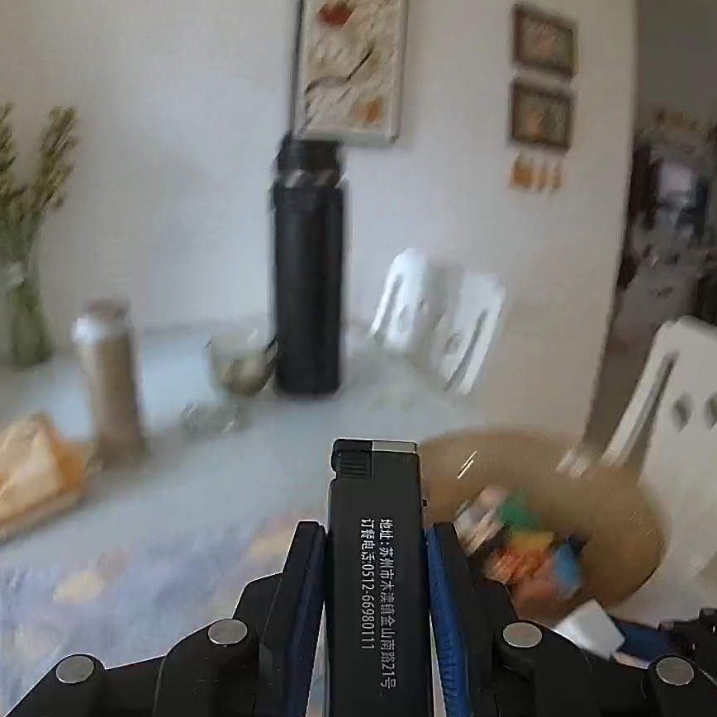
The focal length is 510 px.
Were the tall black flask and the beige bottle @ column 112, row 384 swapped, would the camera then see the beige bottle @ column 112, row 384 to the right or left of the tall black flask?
Right.
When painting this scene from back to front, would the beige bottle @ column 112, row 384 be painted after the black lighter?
No.
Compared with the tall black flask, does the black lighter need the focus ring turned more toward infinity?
No.
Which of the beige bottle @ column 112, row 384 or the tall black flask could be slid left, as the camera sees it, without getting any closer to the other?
The beige bottle.
